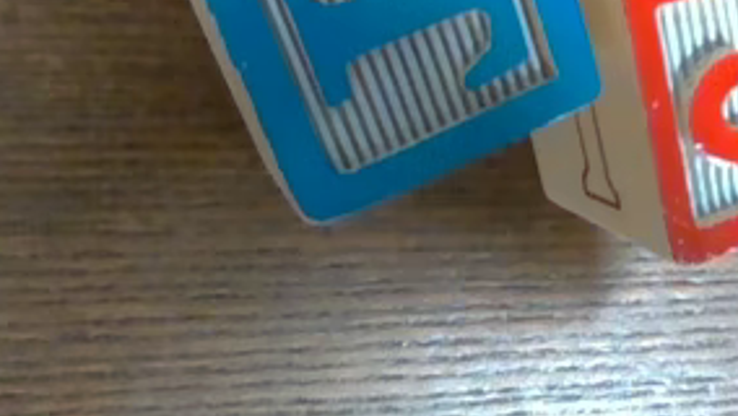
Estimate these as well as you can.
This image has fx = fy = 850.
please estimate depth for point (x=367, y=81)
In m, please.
0.073
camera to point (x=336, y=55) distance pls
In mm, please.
72
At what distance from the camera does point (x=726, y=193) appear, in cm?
8.5
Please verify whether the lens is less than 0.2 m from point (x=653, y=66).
Yes.
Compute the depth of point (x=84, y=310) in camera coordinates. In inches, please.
4.0
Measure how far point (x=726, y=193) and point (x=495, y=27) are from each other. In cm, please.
3.1
